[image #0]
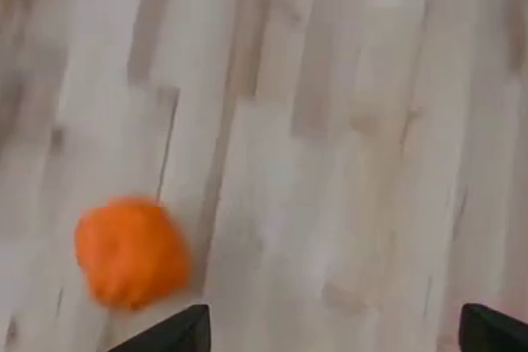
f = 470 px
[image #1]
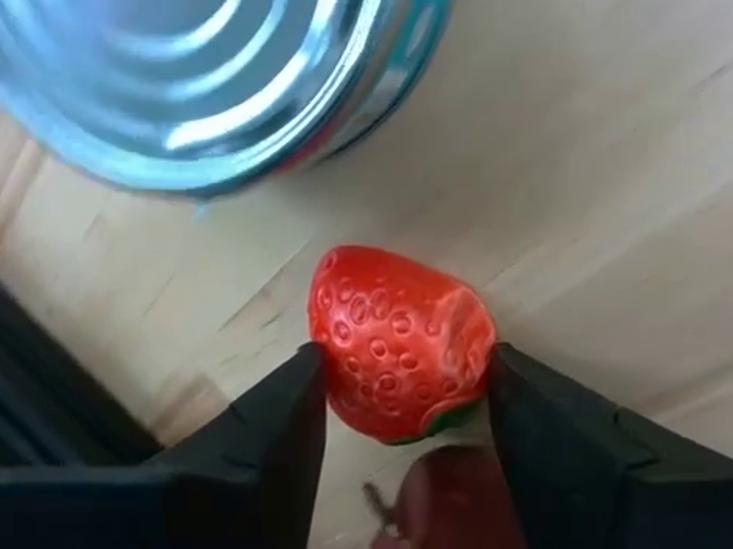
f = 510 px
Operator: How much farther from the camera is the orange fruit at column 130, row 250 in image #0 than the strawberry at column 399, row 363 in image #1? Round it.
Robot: 18 centimetres
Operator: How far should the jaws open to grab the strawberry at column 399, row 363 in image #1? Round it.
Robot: 4 centimetres
